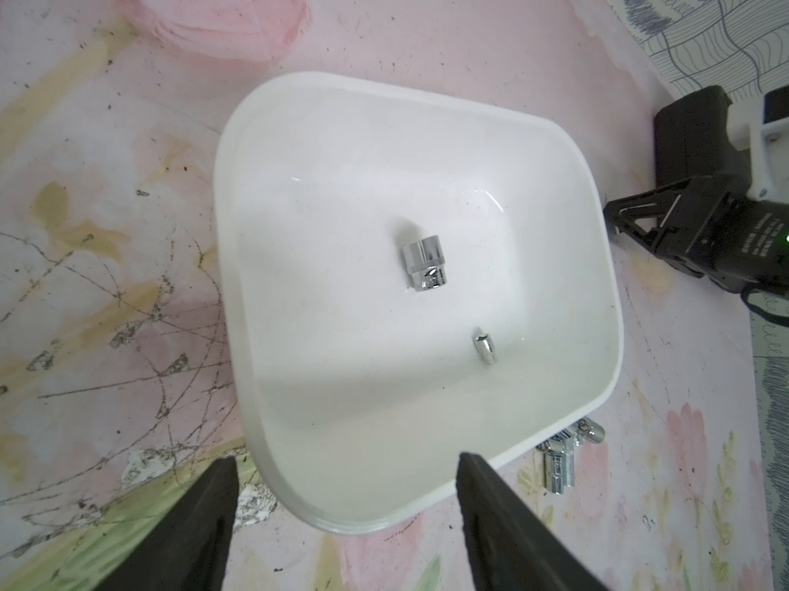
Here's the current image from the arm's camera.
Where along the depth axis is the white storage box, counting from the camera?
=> 17.4 centimeters
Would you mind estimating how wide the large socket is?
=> 2.5 centimeters
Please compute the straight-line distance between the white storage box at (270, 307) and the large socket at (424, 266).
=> 9.9 centimeters
